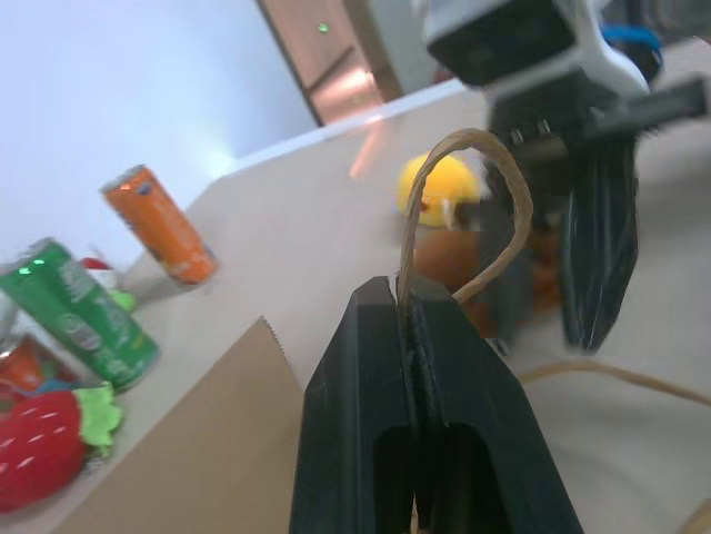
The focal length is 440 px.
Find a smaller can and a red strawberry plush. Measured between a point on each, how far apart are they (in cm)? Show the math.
Smaller can: at (137, 195), depth: about 45.4 cm
Red strawberry plush: at (50, 431), depth: about 31.5 cm
Difference across the image: about 19.4 cm
Depth difference = 45.4 - 31.5 = 13.9 cm
Distance = sqrt(difference across the image^2 + depth difference^2) = sqrt(19.4^2 + 13.9^2) = 23.9 cm
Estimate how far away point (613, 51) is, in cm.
16.8
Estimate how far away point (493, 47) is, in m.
0.155
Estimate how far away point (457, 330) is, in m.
0.071
